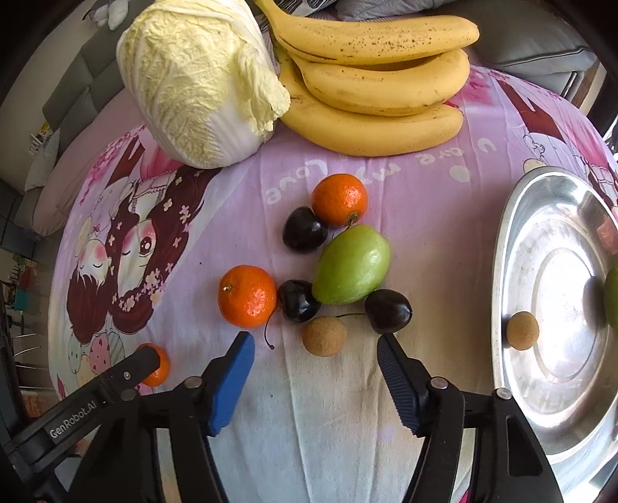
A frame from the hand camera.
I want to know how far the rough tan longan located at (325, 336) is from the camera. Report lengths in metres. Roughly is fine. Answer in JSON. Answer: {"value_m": 0.13}
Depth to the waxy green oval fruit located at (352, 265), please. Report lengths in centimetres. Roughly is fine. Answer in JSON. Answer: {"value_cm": 13}
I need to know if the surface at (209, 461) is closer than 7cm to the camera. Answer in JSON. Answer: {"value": true}
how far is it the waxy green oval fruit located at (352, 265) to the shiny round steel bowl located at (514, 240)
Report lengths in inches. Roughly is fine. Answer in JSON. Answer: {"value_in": 5}
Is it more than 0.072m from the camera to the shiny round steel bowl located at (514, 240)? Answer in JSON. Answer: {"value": true}
